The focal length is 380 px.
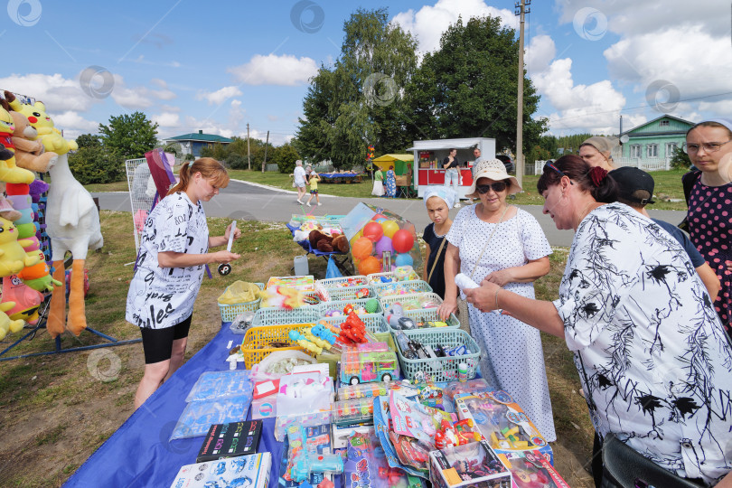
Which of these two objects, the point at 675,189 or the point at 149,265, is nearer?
the point at 149,265

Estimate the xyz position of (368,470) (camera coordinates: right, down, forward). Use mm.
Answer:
(8, 812, 1360)

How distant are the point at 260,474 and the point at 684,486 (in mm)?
1308

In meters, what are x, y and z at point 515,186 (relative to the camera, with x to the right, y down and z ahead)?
(0.98, -0.38, 2.48)

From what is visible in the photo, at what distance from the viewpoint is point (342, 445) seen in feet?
4.80

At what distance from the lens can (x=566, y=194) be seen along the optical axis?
1.60m

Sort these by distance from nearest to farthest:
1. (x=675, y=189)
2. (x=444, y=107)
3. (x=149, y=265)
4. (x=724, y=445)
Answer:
(x=724, y=445), (x=149, y=265), (x=675, y=189), (x=444, y=107)

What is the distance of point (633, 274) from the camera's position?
116 centimetres

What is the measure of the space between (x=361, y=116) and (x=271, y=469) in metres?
28.2

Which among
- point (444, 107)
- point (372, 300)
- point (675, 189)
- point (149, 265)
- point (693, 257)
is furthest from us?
point (444, 107)

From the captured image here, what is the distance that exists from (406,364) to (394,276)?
5.16 feet

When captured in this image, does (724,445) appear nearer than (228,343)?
Yes

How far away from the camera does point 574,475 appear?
246cm

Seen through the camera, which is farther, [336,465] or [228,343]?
[228,343]

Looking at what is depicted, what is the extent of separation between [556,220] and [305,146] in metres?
32.3

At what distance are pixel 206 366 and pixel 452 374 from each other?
1.45 metres

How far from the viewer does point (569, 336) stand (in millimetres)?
1223

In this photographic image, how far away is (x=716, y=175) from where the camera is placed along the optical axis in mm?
2137

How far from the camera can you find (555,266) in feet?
20.2

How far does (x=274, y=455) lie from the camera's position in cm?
150

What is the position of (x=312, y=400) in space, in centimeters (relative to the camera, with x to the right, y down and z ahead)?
(-23, 68, 164)

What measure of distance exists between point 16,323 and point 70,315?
50.7 inches

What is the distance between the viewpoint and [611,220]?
4.00 feet
